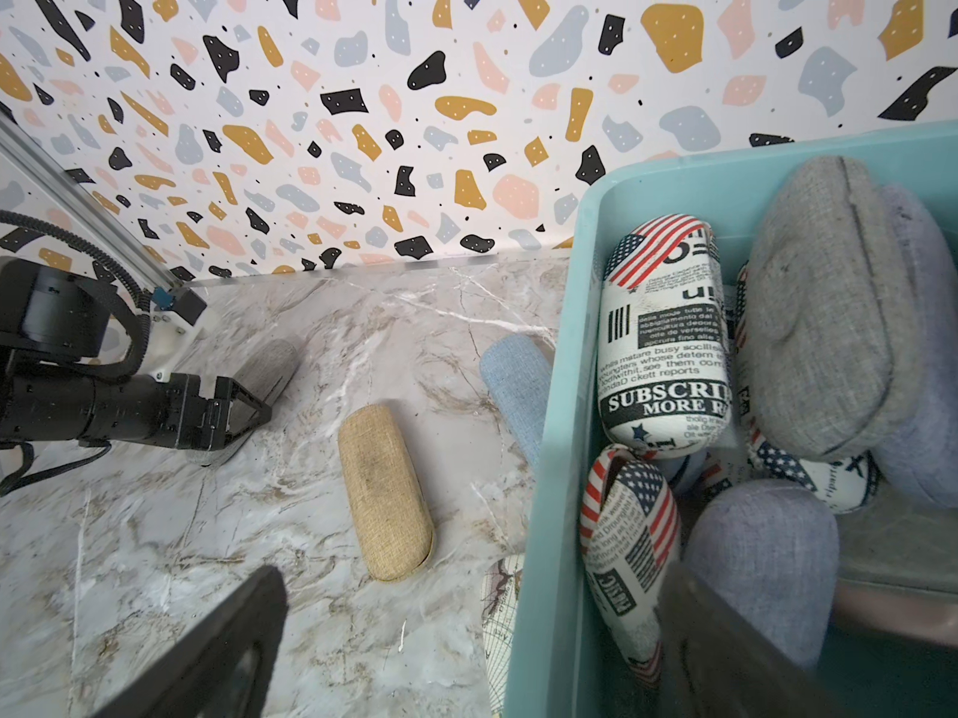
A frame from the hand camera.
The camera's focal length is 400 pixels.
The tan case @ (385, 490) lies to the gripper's left.
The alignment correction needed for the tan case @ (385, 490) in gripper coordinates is 7.5 cm to the left and 15.6 cm down.
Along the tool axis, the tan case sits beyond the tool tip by 19.3 cm.
